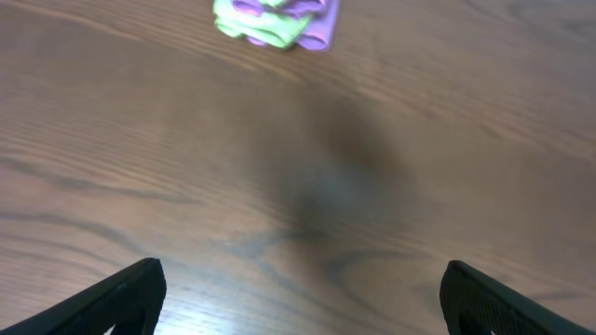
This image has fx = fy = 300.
the cloth at 276,29 lateral offset from jaws	3.0 cm to the left
depth at the cloth at 276,29	37.3 cm
the cloth at 276,29 vertical misalignment, end effector frame	6.3 cm up
